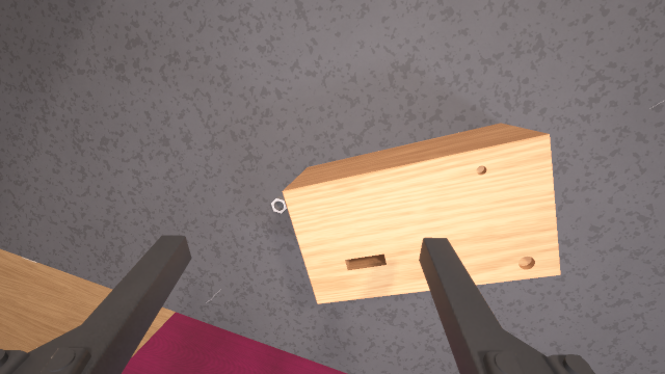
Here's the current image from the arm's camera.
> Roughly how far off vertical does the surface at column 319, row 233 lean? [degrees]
90 deg
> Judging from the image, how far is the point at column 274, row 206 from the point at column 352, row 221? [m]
0.077 m
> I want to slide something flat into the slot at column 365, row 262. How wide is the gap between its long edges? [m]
0.006 m
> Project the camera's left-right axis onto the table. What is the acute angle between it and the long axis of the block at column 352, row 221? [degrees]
15 deg
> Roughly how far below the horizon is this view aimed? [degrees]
71 deg
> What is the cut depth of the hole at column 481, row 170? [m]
0.003 m
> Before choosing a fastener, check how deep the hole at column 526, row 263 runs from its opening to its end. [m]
0.003 m
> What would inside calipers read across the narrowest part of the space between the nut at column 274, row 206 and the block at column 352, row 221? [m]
0.020 m
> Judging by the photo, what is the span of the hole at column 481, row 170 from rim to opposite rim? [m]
0.004 m
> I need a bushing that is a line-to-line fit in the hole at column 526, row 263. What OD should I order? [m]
0.007 m
